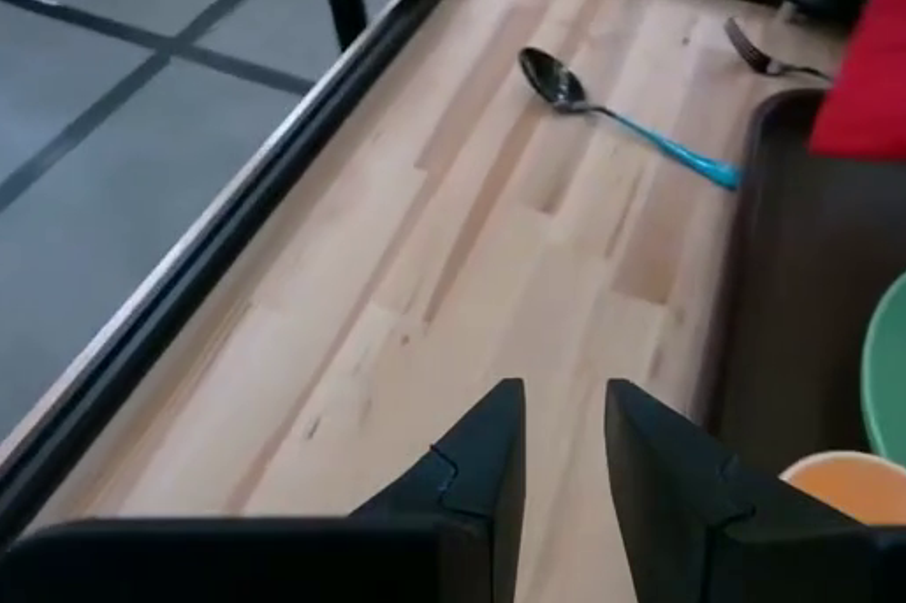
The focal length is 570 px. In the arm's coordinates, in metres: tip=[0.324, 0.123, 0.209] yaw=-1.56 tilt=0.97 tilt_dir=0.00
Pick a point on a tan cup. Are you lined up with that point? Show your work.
Tan cup: pixel (859, 482)
Going straight down, the gripper lands at: (538, 599)
Error right in the image ~ 0.129 m
Error up in the image ~ 0.031 m
Image right, in the arm's axes = (cos(yaw), sin(yaw)) = (cos(-1.56), sin(-1.56)) = (0.011, -1.000)
Image up, in the arm's axes = (-sin(yaw), cos(yaw)) = (1.000, 0.011)
Move = error right * image right + error up * image up = 0.129 * (0.011, -1.000) + 0.031 * (1.000, 0.011) = (0.032, -0.129) m
Goal = tip + move = (0.324, 0.123) + (0.032, -0.129) = (0.356, -0.006) m
Length of the move = sqrt(0.032**2 + (-0.129)**2) = 0.133 m
Lined up (within 0.02 m)? 0.133 >= 0.02, so no
